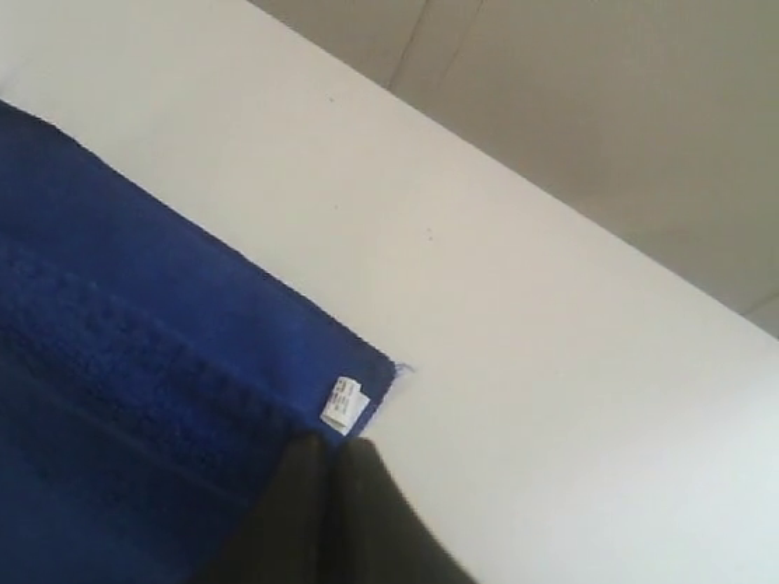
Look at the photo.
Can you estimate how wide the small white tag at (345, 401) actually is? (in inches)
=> 0.8 in
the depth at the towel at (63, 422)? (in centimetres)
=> 31.4 cm
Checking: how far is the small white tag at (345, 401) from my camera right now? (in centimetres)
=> 36.4 cm
